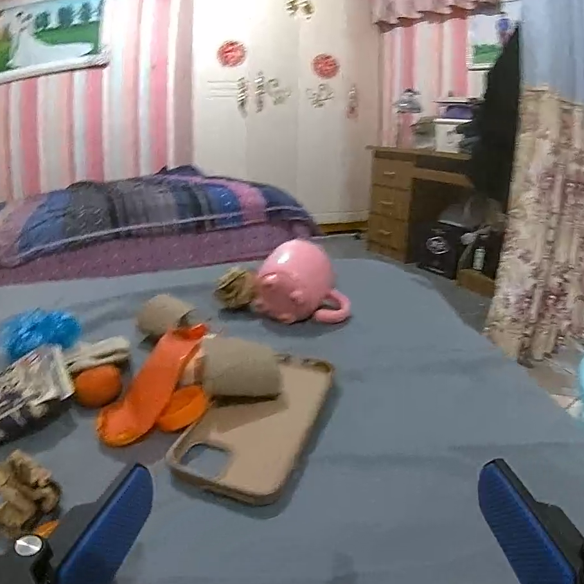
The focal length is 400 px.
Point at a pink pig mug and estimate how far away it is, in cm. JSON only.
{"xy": [295, 277], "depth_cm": 38.9}
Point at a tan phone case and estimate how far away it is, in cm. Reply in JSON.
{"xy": [263, 436], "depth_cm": 25.6}
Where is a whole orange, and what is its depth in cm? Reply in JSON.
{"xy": [99, 384], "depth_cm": 27.4}
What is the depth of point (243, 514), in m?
0.20
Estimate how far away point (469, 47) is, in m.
1.99
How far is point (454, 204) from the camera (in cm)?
226.7
